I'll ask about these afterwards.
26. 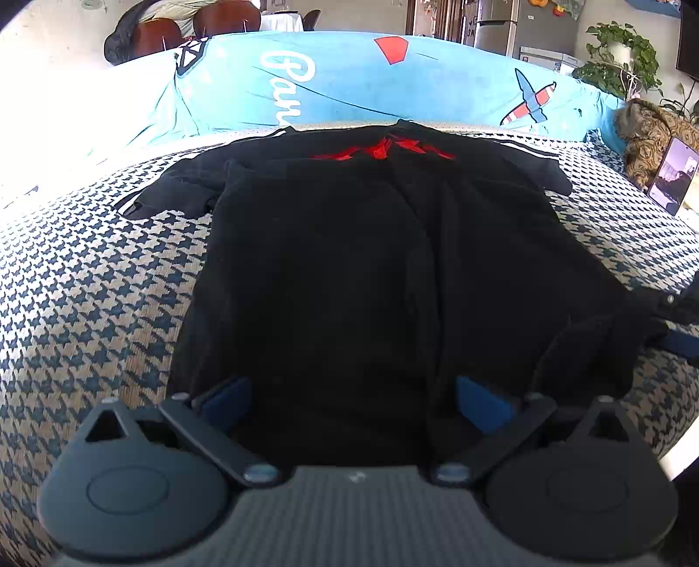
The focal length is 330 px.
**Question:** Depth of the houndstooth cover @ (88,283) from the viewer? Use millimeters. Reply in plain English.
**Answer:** As far as I can tell, the houndstooth cover @ (88,283) is 206 millimeters from the camera.

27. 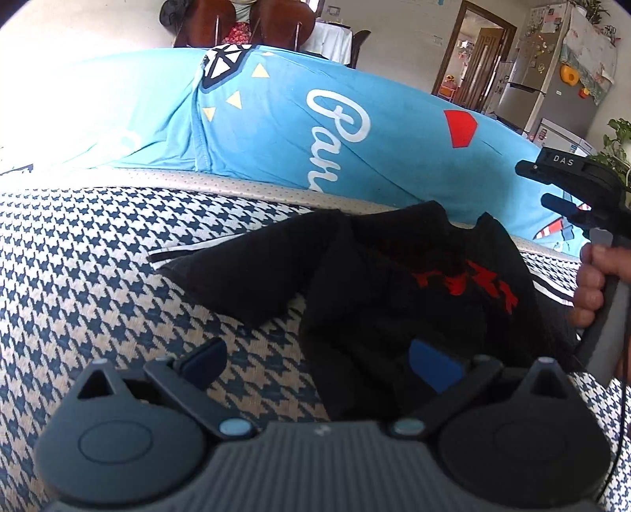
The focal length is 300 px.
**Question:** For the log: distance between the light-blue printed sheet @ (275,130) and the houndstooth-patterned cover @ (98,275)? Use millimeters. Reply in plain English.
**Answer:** The distance separating the light-blue printed sheet @ (275,130) and the houndstooth-patterned cover @ (98,275) is roughly 249 millimeters.

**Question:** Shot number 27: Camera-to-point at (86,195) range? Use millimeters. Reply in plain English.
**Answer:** The point at (86,195) is at a depth of 270 millimeters.

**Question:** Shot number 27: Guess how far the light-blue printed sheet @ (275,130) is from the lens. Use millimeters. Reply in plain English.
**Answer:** The distance from the camera to the light-blue printed sheet @ (275,130) is 317 millimeters.

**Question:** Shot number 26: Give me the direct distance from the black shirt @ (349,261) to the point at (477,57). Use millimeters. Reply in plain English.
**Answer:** Measured point to point, the black shirt @ (349,261) and the point at (477,57) are 536 millimeters apart.

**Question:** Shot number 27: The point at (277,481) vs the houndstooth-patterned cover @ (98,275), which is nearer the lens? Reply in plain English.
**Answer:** Depth-wise, of the point at (277,481) and the houndstooth-patterned cover @ (98,275), the nearer is the point at (277,481).

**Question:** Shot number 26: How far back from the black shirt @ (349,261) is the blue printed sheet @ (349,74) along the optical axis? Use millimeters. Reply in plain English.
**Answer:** The depth of the blue printed sheet @ (349,74) minus the depth of the black shirt @ (349,261) comes out to 210 millimeters.

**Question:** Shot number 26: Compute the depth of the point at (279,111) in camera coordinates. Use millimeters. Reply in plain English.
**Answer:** The estimated depth of the point at (279,111) from the camera is 419 millimeters.

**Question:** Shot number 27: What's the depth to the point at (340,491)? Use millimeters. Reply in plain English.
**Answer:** Looking through the camera, the point at (340,491) is about 41 millimeters away.

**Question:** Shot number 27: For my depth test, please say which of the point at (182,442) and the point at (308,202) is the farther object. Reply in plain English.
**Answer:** Of the point at (182,442) and the point at (308,202), the more distant from the viewpoint is the point at (308,202).

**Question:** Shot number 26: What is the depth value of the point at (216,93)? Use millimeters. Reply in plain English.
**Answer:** The point at (216,93) is at a depth of 377 millimeters.

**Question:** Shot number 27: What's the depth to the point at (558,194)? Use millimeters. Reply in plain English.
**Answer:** The range from the camera to the point at (558,194) is 394 millimeters.

